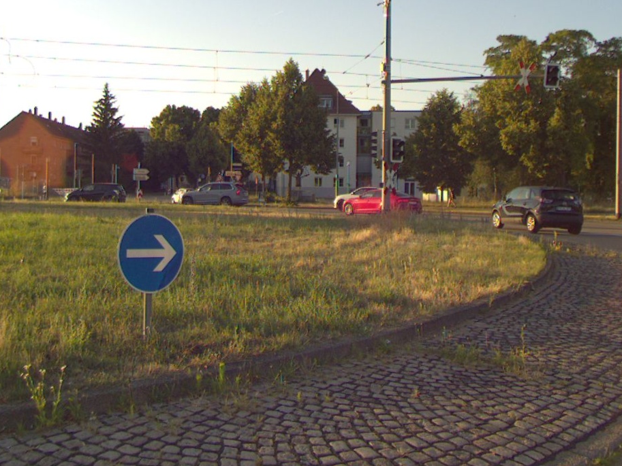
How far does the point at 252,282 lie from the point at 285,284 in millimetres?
370

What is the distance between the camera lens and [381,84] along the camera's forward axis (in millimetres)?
26407

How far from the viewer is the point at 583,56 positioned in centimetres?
5188

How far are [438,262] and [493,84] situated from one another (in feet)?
128

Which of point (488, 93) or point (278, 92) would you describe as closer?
point (488, 93)

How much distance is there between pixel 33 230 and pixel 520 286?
26.6 feet

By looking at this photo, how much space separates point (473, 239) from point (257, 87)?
45.8 m

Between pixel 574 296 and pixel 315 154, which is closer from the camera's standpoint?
pixel 574 296

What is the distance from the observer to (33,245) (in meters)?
9.65

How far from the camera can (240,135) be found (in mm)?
58604

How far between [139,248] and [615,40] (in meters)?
55.6

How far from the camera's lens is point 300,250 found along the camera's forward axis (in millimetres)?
11581

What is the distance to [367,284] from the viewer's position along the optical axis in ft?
26.0

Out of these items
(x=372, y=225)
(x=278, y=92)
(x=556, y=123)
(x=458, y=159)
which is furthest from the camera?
(x=458, y=159)

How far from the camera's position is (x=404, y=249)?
12.6 m

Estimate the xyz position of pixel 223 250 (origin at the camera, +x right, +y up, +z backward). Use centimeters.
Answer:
(-141, -27, -1056)

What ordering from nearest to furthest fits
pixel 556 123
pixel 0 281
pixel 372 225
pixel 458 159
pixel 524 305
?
1. pixel 0 281
2. pixel 524 305
3. pixel 372 225
4. pixel 556 123
5. pixel 458 159

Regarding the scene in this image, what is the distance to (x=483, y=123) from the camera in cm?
4922

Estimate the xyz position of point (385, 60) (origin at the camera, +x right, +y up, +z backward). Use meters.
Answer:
(2.87, 6.53, -26.40)

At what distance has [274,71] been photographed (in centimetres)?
5897

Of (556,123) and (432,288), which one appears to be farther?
(556,123)

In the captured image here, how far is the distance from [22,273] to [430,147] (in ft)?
181

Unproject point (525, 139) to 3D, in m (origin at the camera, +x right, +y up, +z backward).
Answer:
(13.98, 6.02, -46.00)
